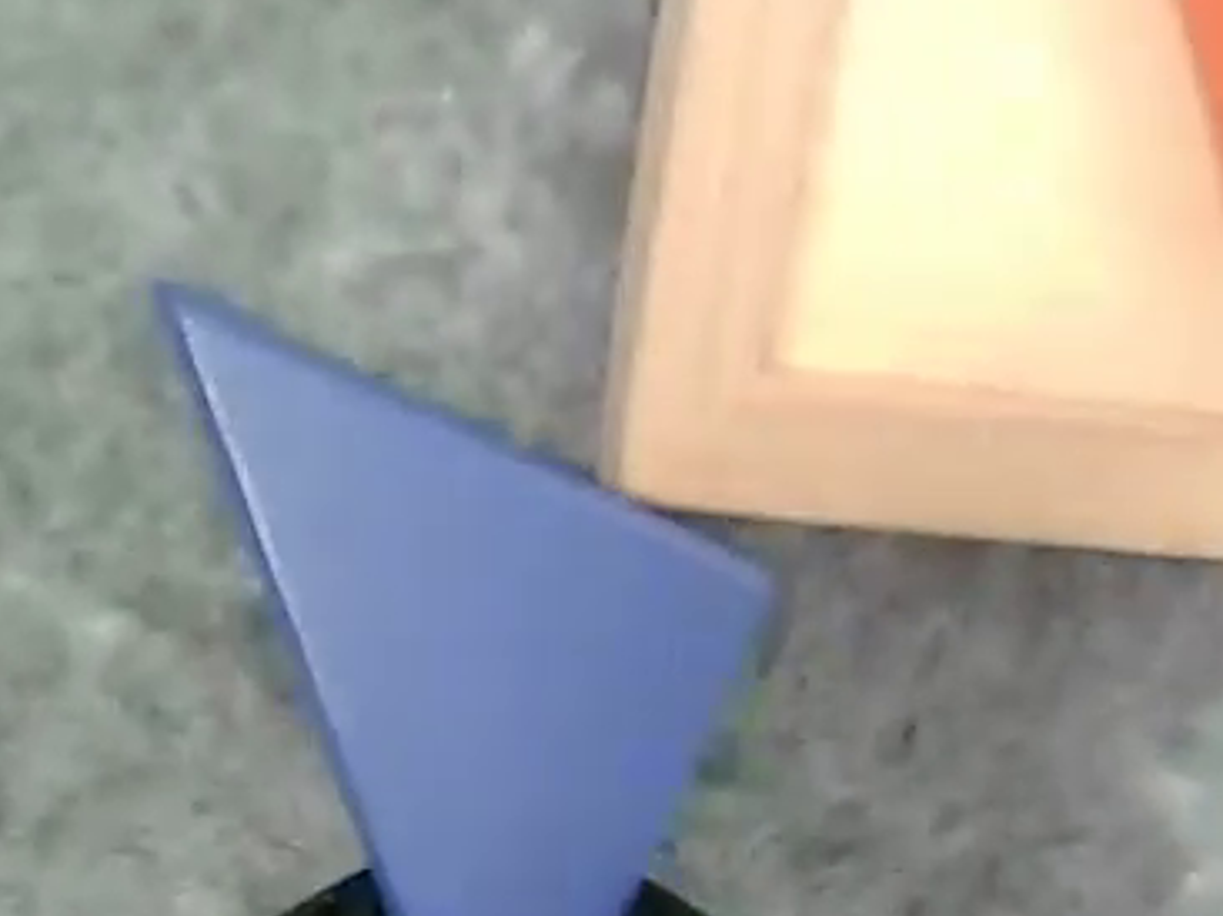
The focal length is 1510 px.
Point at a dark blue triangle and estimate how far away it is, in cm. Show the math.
Position in the image: (466, 600)
Edges: (322, 724), (750, 562)
Size in pixels = sqrt((750 - 322)^2 + (724 - 562)^2) = 458 px
Real size ≈ 3.4 cm
Depth = focal length * real size / size in pixels = 1510 * 3.4 / 458 = 11.2 cm
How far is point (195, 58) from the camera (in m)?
0.104
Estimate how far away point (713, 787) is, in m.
0.137
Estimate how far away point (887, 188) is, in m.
0.112
